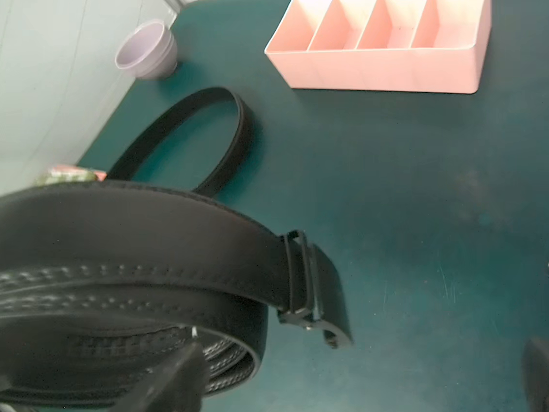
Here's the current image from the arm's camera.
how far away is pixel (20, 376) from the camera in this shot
18.1 centimeters.

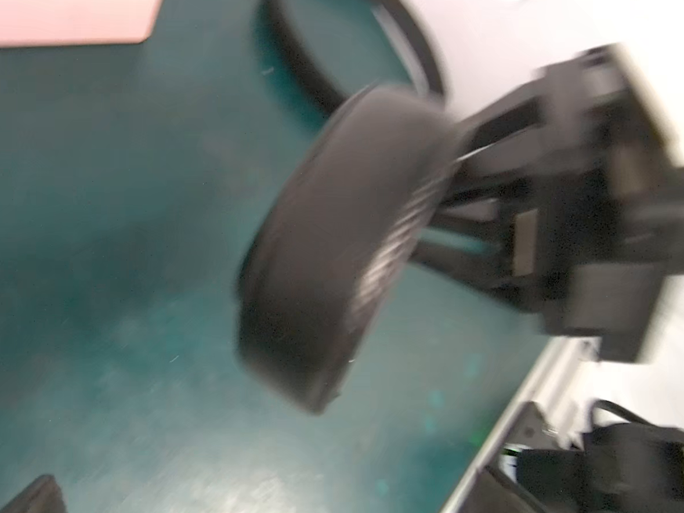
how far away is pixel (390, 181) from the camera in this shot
12.4 centimeters.

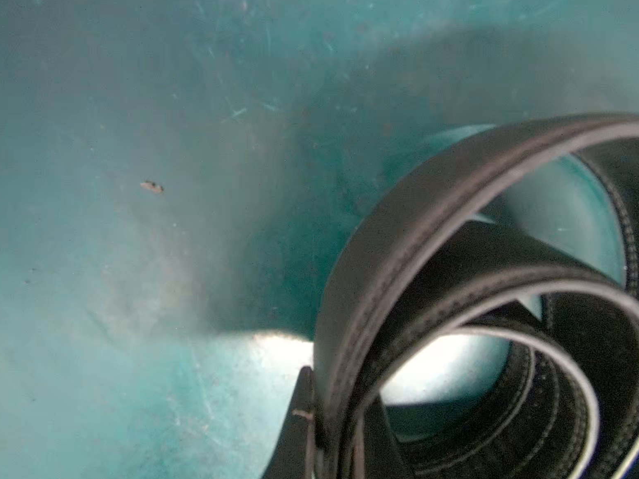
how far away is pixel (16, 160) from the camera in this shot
8.6 centimeters.

